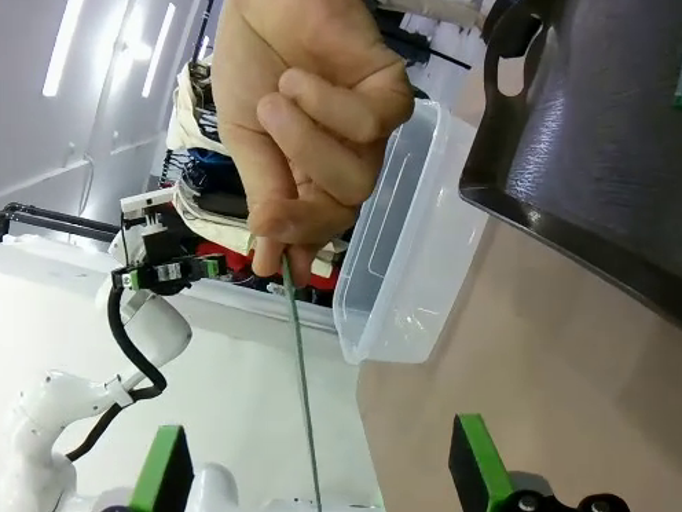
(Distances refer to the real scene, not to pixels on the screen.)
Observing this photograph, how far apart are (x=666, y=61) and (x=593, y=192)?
107 millimetres

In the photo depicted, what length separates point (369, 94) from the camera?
203 millimetres

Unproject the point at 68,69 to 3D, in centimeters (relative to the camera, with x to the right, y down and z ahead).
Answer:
(-185.7, -132.6, 290.4)

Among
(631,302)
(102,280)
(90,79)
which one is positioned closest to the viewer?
(631,302)

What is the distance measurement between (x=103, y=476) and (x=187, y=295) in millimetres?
961

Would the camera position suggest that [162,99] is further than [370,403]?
Yes

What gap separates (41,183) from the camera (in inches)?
118.74

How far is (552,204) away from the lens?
0.358m

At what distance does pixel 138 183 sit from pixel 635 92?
6162mm

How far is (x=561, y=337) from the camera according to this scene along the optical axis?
380 millimetres

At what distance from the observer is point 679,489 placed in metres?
0.217

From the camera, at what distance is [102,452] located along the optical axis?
1910 mm

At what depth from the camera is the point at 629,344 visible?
0.303m

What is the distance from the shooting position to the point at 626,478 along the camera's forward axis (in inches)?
10.29

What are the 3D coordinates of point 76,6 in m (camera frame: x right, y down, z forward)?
(-1.698, -1.680, 2.646)

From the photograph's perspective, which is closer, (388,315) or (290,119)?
(290,119)

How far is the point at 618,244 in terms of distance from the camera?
27.9 centimetres

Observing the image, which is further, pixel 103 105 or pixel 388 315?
pixel 103 105

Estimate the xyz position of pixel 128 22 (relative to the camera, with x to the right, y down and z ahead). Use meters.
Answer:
(-1.810, -2.069, 3.727)

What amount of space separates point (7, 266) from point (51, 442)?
130.3cm

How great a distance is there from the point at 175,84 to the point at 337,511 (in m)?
6.390

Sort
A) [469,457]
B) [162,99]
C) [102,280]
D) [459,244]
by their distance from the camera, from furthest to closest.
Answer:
1. [162,99]
2. [102,280]
3. [459,244]
4. [469,457]

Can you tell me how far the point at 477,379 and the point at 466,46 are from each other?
9.914ft
